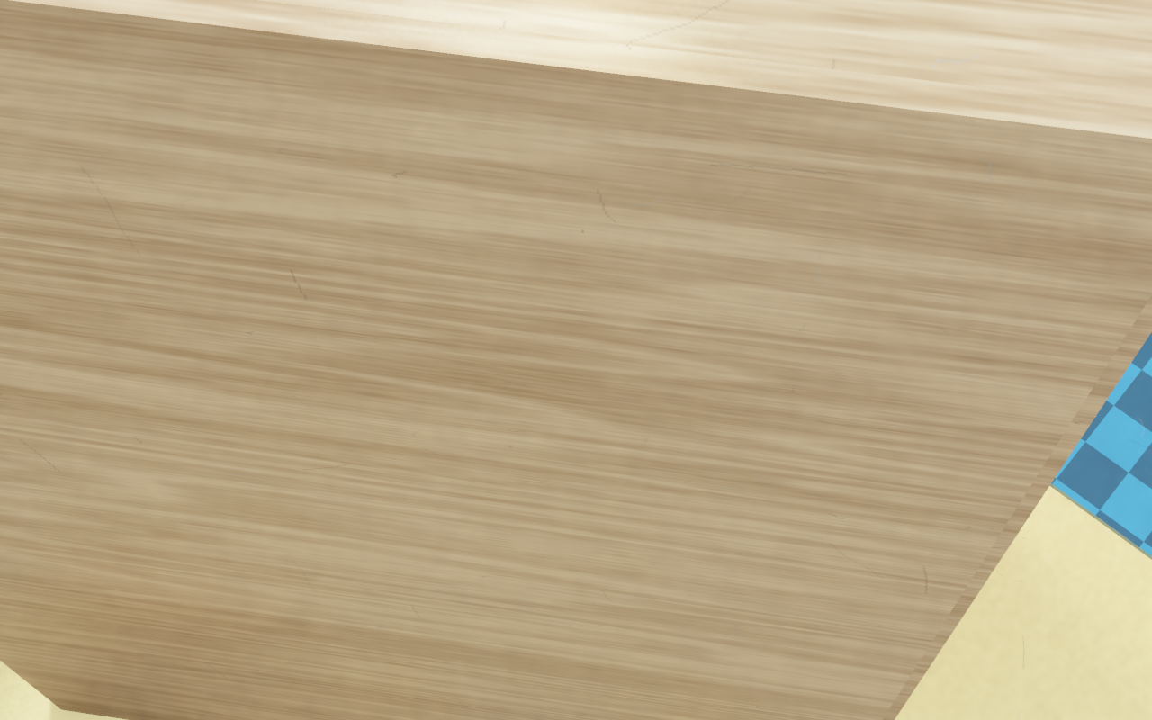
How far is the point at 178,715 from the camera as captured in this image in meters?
0.601

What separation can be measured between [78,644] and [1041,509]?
0.336 metres

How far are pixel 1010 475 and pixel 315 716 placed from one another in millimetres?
327

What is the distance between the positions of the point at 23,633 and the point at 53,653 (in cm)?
2.2

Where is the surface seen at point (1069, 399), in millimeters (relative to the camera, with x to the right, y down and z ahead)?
(72, 6, 264)

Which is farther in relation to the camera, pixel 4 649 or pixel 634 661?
pixel 4 649

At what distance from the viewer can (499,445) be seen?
0.318 meters

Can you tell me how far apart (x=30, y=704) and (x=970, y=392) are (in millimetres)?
450

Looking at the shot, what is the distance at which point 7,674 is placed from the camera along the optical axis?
24.82 inches

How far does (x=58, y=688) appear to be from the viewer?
23.21 inches

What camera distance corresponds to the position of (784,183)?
21.9cm

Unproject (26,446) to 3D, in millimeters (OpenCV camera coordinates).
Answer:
(-109, 17, 360)

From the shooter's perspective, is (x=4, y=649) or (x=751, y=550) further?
(x=4, y=649)

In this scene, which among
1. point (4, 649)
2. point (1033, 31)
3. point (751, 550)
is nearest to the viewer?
point (1033, 31)

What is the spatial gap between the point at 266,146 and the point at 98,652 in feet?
1.095

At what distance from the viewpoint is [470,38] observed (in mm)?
205

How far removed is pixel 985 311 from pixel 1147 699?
0.421 metres

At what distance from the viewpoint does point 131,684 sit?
0.566m

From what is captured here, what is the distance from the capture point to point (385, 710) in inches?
21.37

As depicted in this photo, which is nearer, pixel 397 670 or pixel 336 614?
pixel 336 614

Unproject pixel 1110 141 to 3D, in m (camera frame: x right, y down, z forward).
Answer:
(0.059, -0.024, 0.200)

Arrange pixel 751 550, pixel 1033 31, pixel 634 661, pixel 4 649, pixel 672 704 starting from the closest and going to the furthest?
pixel 1033 31 < pixel 751 550 < pixel 634 661 < pixel 672 704 < pixel 4 649

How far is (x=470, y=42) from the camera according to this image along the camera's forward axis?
205mm
